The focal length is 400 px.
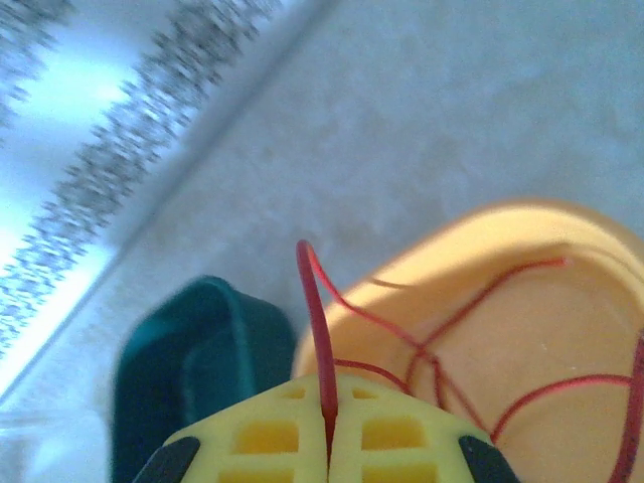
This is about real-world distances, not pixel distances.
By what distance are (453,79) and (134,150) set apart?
0.343m

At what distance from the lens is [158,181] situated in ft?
1.569

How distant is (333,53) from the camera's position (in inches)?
14.21

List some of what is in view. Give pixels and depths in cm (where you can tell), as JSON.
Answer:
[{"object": "orange tray", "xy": [483, 216], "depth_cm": 16.5}, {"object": "red cable", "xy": [318, 322]}]

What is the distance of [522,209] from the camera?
0.511 feet

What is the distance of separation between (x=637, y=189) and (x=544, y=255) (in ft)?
0.185

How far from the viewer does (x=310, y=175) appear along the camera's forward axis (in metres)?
0.338

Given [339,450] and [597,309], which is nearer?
[339,450]

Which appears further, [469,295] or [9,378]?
[9,378]

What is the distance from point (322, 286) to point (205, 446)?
0.233 metres

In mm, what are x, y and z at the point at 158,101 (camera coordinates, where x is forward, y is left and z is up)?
(407, 169, 150)

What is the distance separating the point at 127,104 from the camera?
39.8cm

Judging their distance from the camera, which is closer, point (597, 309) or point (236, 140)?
point (597, 309)

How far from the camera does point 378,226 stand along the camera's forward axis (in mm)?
279

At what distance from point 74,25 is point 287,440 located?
0.401 metres

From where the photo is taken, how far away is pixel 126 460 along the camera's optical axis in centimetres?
30.3

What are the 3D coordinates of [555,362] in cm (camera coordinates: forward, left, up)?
(18.8, -11.2, -5.6)

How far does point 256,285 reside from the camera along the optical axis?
344 millimetres
